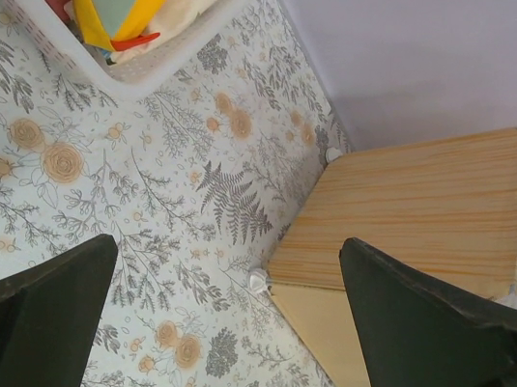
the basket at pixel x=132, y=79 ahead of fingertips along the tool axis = 19.7 cm
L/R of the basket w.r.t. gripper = left
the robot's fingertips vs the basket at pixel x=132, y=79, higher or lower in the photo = lower
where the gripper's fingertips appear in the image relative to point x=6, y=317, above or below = above
